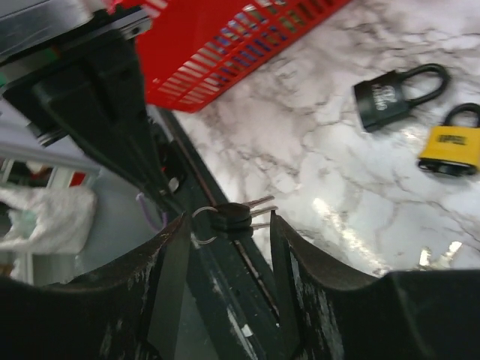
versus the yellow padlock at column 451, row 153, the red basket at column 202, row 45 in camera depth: farther
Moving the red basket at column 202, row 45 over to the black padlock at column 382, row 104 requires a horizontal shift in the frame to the right.
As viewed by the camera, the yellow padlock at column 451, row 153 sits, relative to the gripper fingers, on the right.
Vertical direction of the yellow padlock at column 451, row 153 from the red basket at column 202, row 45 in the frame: down
